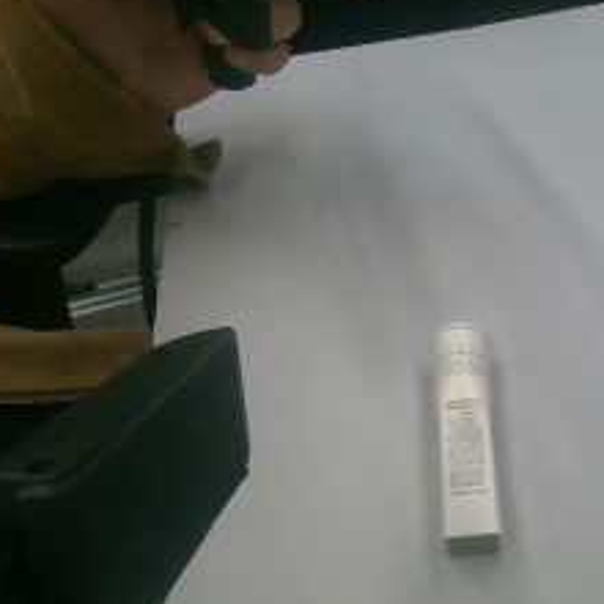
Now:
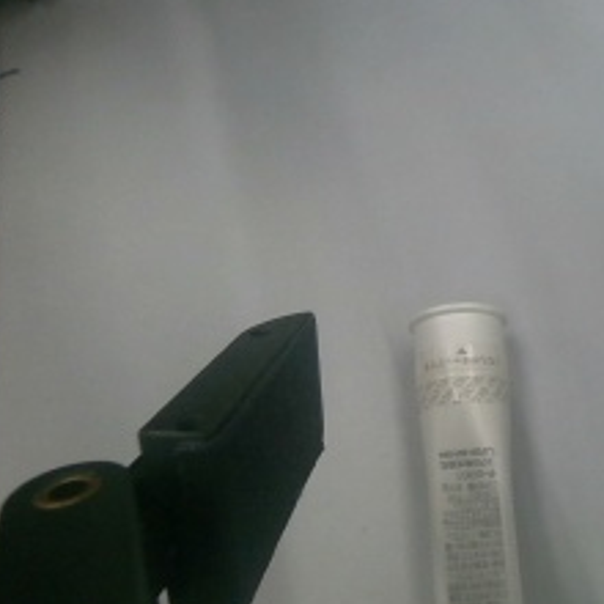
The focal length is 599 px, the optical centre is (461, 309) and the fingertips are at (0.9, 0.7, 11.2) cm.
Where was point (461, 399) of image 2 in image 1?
[460, 372]
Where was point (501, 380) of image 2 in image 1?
[484, 366]
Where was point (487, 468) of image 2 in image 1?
[475, 410]
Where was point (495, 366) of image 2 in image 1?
[481, 358]
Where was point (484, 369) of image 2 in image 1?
[474, 358]
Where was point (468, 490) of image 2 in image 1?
[463, 421]
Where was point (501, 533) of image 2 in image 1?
[483, 444]
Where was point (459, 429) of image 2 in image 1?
[459, 388]
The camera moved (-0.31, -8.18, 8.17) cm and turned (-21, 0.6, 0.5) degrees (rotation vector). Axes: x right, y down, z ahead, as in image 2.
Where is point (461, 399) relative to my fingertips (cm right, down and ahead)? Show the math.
Match in image 1: (460, 372)
Lens distortion: small
With the camera's turn undone = (460, 372) rotated by (21, -0.6, -0.5) degrees = (453, 149)
Parallax in y = 149 - 399 = -250 px
Pixels from centre = 149 - 309 = -160 px
Depth = (focal length * move down - pixels from centre * move ahead) / parallax = (599 * (-8.18) - (-160) * 8.17) / (-250) = (-4899.82 - (-1307.2)) / (-250) = -3592.62 / (-250) = 14.4 cm
Right of the camera = (x - centre x) * depth / focal length = (461 - 461) * 14.4 / 599 = 0.0 cm
Down from the camera = (y - centre y) * depth / focal length = (399 - 309) * 14.4 / 599 = 2.2 cm
Offset = (right, down, depth) - fingertips = (0.0, 2.2, 14.4) - (0.9, 0.7, 11.2) = (-0.9, 1.5, 3.2) cm
Would the fingertips close on that exact spot? no
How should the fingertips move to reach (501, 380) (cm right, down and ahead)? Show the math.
Match in image 1: (484, 366)
Lens distortion: small
With the camera's turn undone = (484, 366) rotated by (21, -0.6, -0.5) degrees = (478, 142)
Parallax in y = 142 - 380 = -238 px
Pixels from centre = 142 - 309 = -167 px
Depth = (focal length * move down - pixels from centre * move ahead) / parallax = (599 * (-8.18) - (-167) * 8.17) / (-238) = (-4899.82 - (-1364.39)) / (-238) = -3535.43 / (-238) = 14.9 cm
Right of the camera = (x - centre x) * depth / focal length = (501 - 461) * 14.9 / 599 = 1.0 cm
Down from the camera = (y - centre y) * depth / focal length = (380 - 309) * 14.9 / 599 = 1.8 cm
Offset = (right, down, depth) - fingertips = (1.0, 1.8, 14.9) - (0.9, 0.7, 11.2) = (0.1, 1.1, 3.7) cm
Would the fingertips close on that exact spot? no
